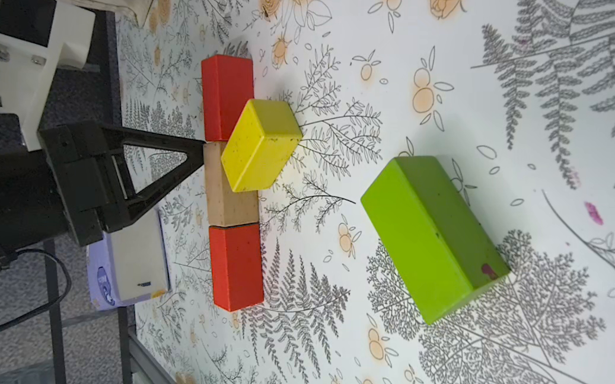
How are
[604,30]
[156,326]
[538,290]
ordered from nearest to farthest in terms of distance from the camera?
[604,30] < [538,290] < [156,326]

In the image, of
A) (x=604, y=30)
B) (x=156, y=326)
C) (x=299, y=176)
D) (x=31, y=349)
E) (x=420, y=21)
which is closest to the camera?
(x=604, y=30)

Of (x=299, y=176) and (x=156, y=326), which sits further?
(x=156, y=326)

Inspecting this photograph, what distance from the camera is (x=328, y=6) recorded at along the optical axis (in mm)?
239

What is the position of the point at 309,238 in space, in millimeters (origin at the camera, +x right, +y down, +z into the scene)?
(4, 29, 275)

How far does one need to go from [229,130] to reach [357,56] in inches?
5.00

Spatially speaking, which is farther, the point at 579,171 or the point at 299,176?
the point at 299,176

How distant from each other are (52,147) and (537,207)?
10.71 inches

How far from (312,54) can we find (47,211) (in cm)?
18.7

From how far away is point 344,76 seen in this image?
232mm

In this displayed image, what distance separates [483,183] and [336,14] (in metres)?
0.132

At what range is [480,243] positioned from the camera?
15.8 centimetres

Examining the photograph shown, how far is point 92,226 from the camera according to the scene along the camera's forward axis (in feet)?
0.903

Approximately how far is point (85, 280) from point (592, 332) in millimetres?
683

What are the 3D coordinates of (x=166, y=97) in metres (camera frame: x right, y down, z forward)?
(-0.154, -0.100, 0.477)

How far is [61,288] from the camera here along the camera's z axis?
2.121 feet

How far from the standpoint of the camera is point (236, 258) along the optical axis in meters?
0.318

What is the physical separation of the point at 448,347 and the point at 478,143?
0.305ft

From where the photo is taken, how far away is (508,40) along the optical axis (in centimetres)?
15.0

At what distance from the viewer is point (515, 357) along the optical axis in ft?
0.519

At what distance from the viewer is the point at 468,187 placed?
17.0 cm

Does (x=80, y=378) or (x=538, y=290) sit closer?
(x=538, y=290)

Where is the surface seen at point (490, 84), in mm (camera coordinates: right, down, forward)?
(78, -42, 158)
